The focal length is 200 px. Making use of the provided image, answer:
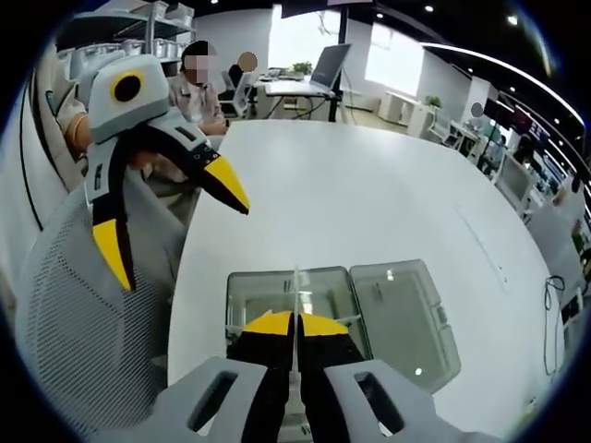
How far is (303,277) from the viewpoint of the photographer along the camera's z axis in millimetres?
189

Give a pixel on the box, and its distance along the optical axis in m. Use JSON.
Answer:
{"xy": [259, 293], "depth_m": 0.199}

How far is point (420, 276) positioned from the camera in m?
0.20

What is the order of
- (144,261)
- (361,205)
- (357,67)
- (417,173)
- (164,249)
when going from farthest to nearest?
(357,67) > (417,173) > (361,205) > (164,249) > (144,261)

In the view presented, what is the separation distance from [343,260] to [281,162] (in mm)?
261

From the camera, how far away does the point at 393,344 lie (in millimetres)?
146

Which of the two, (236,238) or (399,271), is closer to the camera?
(399,271)

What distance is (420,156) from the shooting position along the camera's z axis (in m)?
0.56

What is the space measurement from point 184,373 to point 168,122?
0.24 meters

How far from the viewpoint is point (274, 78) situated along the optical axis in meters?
2.19

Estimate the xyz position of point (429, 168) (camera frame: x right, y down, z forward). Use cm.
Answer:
(42.7, -18.3, 49.9)

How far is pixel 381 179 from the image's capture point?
399 mm

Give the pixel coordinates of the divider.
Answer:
[295, 289]

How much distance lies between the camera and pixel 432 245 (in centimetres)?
27.6

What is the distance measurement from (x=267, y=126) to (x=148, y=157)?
50.4 cm

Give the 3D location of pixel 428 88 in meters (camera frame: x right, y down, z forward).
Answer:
(3.431, -3.564, 3.204)

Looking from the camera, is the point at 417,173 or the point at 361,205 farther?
the point at 417,173

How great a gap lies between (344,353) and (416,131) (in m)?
3.93

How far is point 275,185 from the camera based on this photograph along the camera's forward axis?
13.65 inches
